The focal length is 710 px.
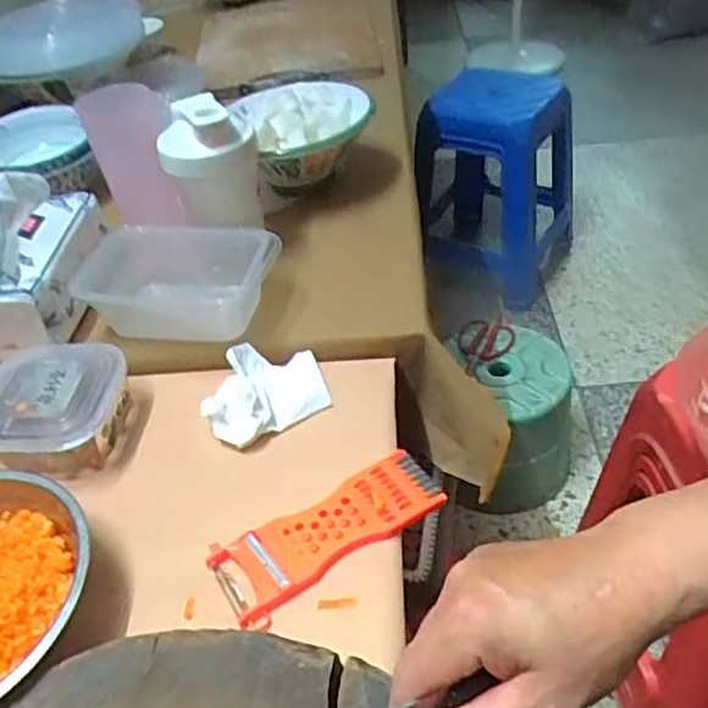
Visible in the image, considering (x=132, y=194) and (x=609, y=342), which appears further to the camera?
(x=609, y=342)

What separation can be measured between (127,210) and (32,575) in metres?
0.399

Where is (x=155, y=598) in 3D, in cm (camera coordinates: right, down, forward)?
(-13.5, 16.6, 48.5)

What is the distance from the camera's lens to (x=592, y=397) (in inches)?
63.17

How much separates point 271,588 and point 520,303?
1.582 m

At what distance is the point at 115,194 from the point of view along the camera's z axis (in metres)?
0.727

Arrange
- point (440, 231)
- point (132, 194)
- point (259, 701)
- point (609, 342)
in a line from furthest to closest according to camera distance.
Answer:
point (440, 231)
point (609, 342)
point (132, 194)
point (259, 701)

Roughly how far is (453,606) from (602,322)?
65.12 inches

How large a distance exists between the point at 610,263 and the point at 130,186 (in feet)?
5.347

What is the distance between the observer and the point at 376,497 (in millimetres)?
525

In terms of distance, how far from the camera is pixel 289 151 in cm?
73.2

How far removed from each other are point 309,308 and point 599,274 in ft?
4.954

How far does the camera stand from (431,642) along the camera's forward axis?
30.5cm

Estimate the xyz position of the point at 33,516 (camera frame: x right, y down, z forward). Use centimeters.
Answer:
(-22.6, 11.5, 50.5)

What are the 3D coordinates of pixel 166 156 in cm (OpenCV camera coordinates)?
(-16.9, -17.8, 64.6)

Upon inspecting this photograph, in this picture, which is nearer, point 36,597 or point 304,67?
point 36,597

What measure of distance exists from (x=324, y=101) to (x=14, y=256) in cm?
36.7

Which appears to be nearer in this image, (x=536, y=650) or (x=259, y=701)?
(x=536, y=650)

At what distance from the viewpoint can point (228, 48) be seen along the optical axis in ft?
3.747

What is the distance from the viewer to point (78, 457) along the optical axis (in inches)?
22.69

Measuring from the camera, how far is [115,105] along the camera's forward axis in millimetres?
678

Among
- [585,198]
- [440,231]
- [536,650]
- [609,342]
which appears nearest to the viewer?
[536,650]

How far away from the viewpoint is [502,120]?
173.6 cm
